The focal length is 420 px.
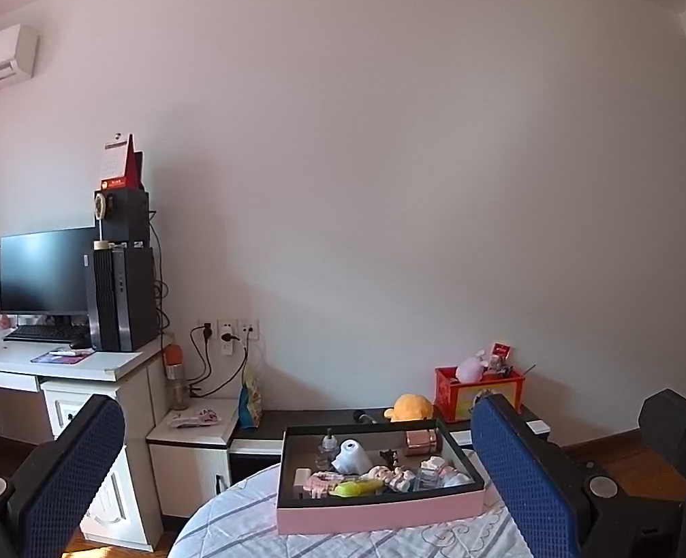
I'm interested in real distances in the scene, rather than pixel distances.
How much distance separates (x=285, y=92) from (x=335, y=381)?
1.204m

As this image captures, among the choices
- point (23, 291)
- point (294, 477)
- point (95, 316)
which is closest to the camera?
point (294, 477)

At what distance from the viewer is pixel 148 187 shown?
62.36 inches

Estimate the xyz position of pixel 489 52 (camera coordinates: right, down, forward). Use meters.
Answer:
(0.703, -1.030, 1.653)

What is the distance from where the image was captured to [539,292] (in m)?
1.714

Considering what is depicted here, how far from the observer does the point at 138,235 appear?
55.49 inches

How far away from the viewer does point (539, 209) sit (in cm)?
169.8

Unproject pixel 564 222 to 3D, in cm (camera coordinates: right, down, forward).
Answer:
(101.3, -25.2, 170.9)

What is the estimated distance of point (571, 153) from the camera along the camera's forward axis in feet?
5.576

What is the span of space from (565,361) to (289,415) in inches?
50.09

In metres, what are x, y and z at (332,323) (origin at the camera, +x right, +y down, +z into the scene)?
(-0.039, 0.176, 1.658)

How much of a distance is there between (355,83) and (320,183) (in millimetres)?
460

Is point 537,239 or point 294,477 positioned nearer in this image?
point 294,477

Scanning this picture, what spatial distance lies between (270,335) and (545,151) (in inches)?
57.19

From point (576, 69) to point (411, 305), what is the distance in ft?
4.811

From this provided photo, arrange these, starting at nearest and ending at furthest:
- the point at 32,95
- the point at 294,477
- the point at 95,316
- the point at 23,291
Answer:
the point at 294,477, the point at 95,316, the point at 23,291, the point at 32,95

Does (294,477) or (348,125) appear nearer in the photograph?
(294,477)

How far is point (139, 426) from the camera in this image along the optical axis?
1227 mm

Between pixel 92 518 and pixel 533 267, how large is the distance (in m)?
2.017

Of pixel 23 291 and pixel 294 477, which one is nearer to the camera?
pixel 294 477

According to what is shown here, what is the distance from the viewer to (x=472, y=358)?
1.573m

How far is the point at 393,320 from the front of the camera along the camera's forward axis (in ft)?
5.489

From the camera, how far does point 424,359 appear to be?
1690 millimetres
